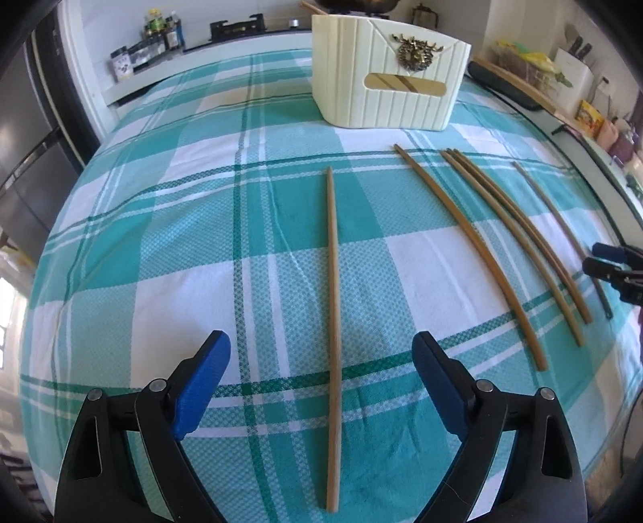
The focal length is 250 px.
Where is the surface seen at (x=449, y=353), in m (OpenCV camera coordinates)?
(0.075, 0.050, 0.122)

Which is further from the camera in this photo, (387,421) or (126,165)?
(126,165)

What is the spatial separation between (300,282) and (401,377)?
79mm

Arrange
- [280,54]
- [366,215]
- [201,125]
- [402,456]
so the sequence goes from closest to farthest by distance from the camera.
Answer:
[402,456]
[366,215]
[201,125]
[280,54]

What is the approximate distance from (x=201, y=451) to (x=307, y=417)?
0.204 feet

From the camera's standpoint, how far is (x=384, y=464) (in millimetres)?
92

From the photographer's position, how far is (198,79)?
380mm

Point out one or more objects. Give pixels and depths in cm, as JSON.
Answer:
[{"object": "cream ribbed utensil box", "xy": [388, 84], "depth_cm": 19.3}]

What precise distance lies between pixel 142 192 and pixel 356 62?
9.30 inches

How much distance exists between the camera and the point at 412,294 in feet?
0.466

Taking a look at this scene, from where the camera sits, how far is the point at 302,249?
0.157 metres

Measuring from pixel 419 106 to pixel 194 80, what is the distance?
0.481 m

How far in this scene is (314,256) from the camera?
0.155m

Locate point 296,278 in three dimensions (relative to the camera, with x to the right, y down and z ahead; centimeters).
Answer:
(-1.4, 0.7, 14.6)

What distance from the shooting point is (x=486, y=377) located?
0.113 metres

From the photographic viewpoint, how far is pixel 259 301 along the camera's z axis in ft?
0.453

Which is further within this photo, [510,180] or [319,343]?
[510,180]

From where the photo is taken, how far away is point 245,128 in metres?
0.238
